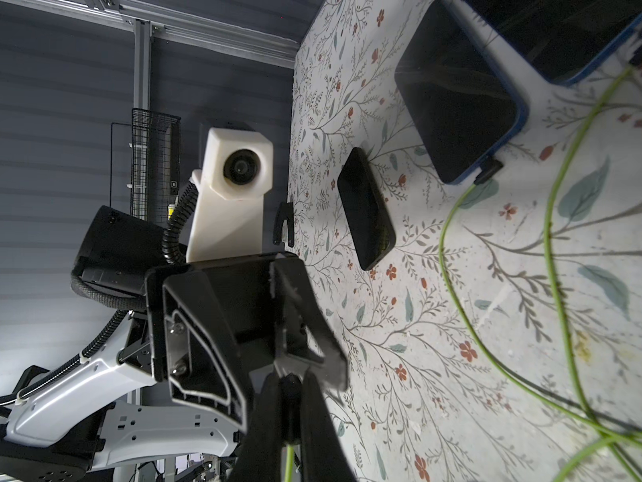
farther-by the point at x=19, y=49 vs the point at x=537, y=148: 340 millimetres
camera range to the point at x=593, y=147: 155 millimetres
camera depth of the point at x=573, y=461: 155 millimetres
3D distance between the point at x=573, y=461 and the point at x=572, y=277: 88 millimetres
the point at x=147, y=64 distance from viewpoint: 602 millimetres
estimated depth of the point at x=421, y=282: 265 millimetres
